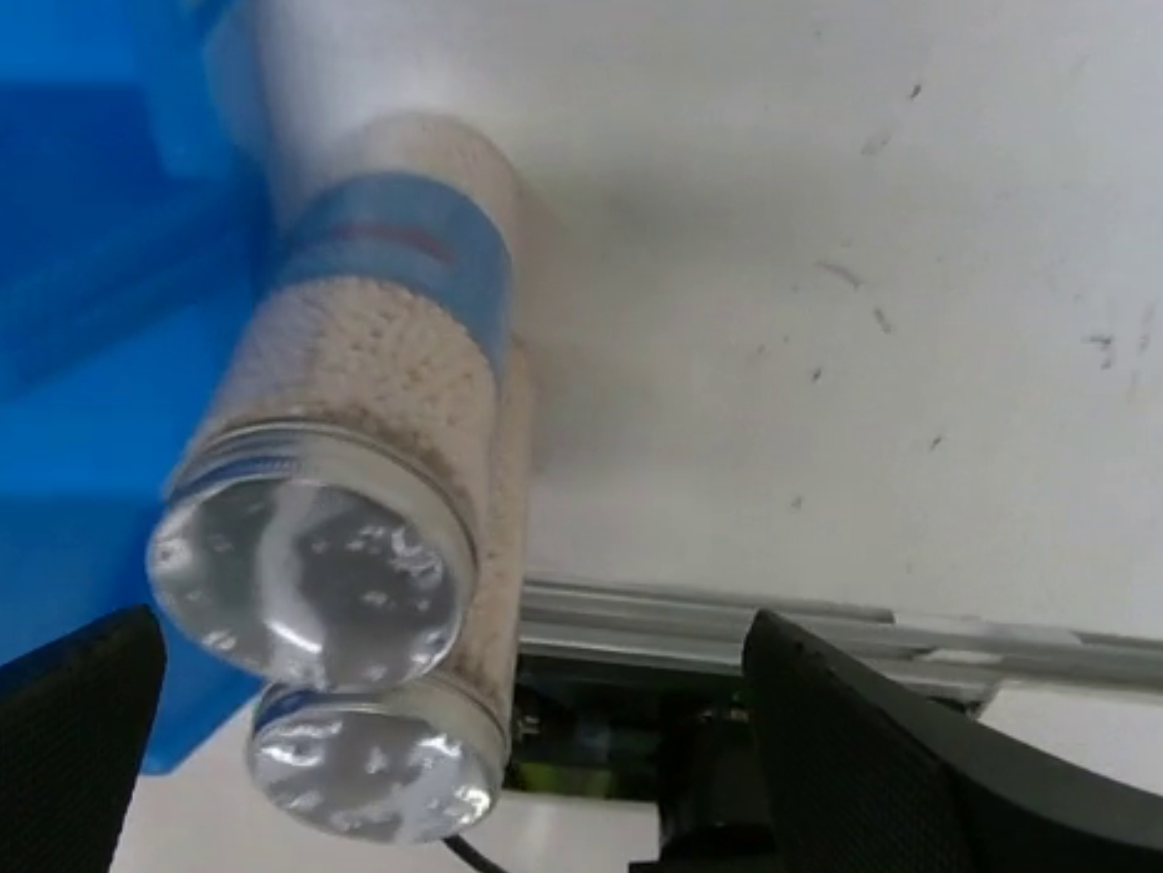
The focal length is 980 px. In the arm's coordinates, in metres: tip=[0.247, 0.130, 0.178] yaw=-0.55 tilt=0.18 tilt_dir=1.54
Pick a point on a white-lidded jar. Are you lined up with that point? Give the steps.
White-lidded jar: at (318, 540)
Where the gripper would land: (477, 469)
Gap right in the picture ≈ -0.025 m
Gap up in the picture ≈ -0.001 m
Picture right, in the arm's axes = (cos(yaw), sin(yaw)) = (cos(-0.55), sin(-0.55)) = (0.853, -0.523)
Picture up, in the arm's axes = (-sin(yaw), cos(yaw)) = (0.523, 0.853)
Move = gap right × picture right + gap up × picture up = -0.025 × (0.853, -0.523) + (-0.001) × (0.523, 0.853) = (-0.022, 0.012) m
Goal = tip + move = (0.247, 0.130) + (-0.022, 0.012) = (0.225, 0.142) m
Distance to move = √((-0.022)² + 0.012²) = 0.025 m
Lined up (within 0.02 m)? 0.025 ≥ 0.02, so no
